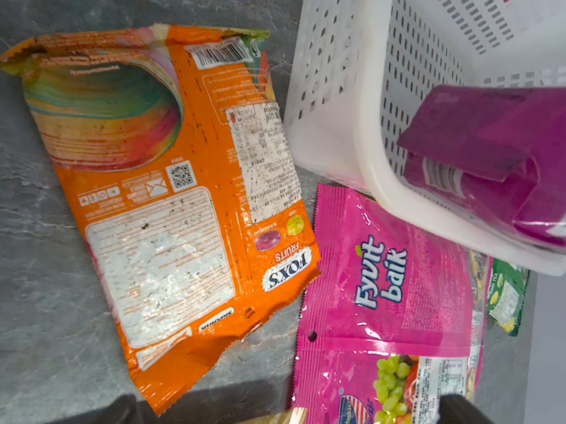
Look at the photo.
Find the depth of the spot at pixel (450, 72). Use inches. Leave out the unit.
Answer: 15.3
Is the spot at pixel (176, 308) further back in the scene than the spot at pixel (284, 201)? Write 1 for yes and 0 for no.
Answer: 0
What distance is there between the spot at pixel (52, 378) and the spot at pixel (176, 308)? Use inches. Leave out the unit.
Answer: 2.4
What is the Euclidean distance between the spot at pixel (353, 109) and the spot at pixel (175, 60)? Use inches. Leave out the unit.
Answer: 3.5
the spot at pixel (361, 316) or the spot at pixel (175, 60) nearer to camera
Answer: spot at pixel (175, 60)
